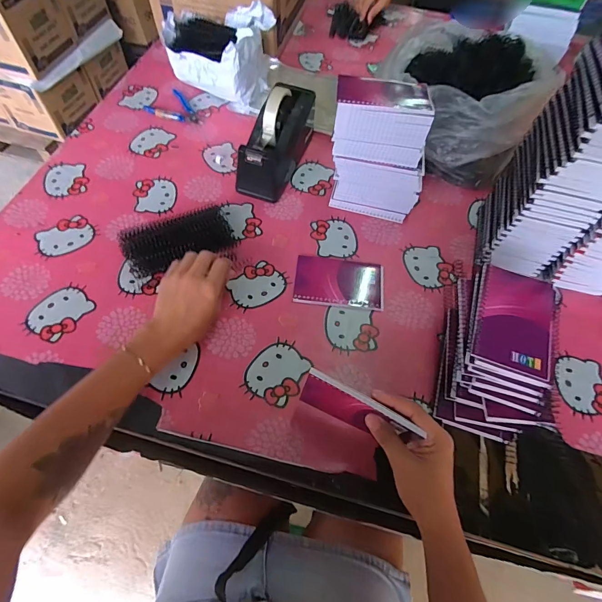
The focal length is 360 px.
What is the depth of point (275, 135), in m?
0.577
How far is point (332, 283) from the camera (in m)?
0.529
